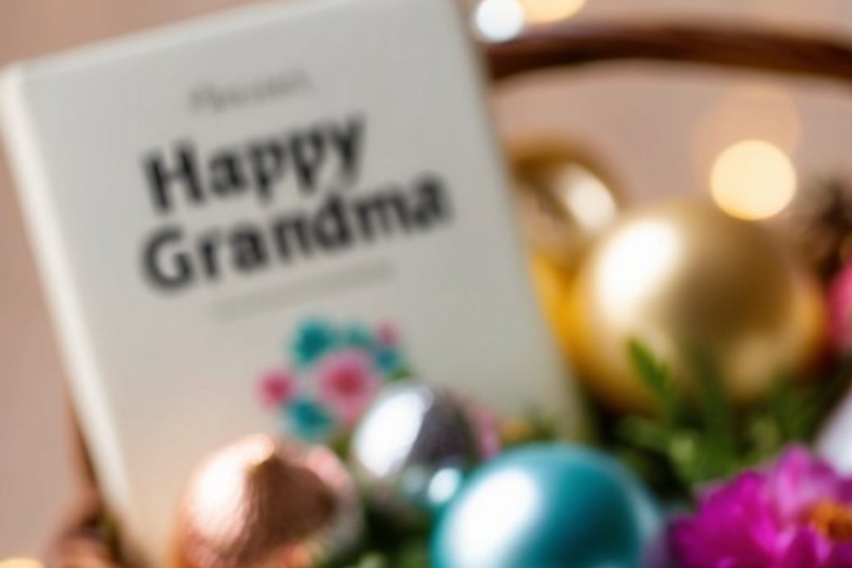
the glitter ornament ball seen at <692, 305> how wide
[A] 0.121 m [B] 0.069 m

[B] 0.069 m

